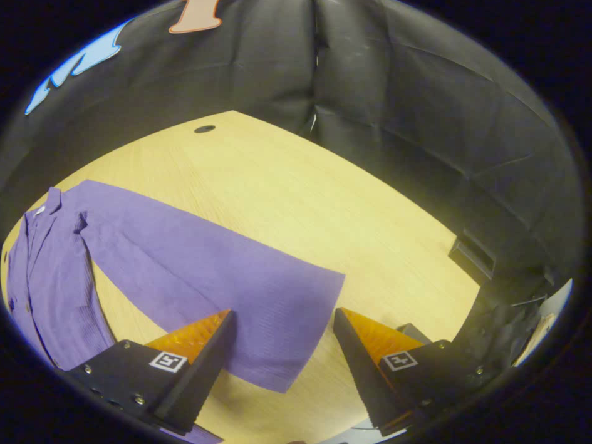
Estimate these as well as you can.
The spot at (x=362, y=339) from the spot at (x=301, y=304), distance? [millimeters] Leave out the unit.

75

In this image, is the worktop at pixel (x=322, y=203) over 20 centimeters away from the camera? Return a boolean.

true

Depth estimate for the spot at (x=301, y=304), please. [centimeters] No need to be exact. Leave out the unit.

16

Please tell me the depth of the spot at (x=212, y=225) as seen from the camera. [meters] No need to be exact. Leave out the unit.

0.21

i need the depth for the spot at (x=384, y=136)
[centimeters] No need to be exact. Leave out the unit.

47

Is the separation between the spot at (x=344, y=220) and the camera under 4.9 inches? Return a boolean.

false

